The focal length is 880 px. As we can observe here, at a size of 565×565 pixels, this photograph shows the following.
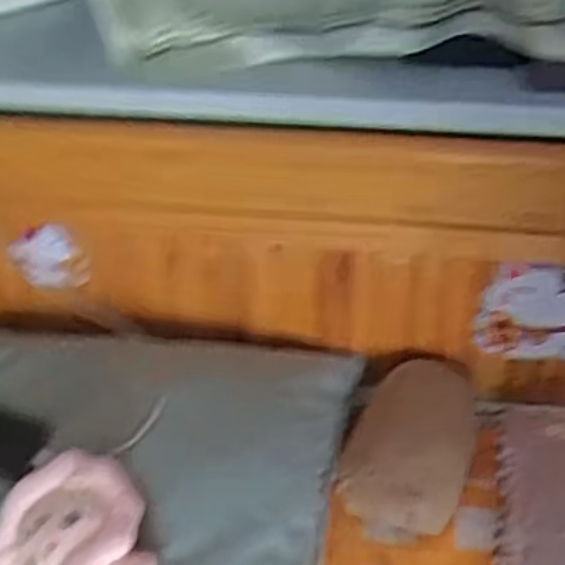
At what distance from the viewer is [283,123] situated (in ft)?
3.116

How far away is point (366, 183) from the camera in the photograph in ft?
3.121

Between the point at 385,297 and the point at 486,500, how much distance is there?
272 mm

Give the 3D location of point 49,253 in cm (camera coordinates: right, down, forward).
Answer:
(-30.1, -3.8, 112.4)

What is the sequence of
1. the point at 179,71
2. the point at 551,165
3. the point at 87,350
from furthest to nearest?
the point at 87,350, the point at 179,71, the point at 551,165

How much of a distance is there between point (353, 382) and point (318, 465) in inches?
6.17

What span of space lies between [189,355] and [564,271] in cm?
46.4

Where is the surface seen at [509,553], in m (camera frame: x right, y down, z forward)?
(0.254, 0.303, 0.994)

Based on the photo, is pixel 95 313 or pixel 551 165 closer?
pixel 551 165

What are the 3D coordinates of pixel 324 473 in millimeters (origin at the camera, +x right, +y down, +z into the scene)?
(50, 227, 1043)

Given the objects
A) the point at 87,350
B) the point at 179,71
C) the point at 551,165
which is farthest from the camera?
the point at 87,350

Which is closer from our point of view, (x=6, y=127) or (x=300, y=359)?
(x=6, y=127)

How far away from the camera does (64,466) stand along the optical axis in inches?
37.15

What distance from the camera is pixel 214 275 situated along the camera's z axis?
1077 mm

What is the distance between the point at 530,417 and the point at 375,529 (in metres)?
0.271

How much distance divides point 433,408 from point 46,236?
1.747 feet

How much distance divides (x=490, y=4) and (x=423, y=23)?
2.52 inches

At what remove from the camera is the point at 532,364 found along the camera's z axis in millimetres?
1107

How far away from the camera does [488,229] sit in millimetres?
973

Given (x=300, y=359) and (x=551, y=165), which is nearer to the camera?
(x=551, y=165)

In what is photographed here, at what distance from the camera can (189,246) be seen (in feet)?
3.444

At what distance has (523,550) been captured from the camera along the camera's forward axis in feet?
3.208

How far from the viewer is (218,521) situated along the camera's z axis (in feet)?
3.205
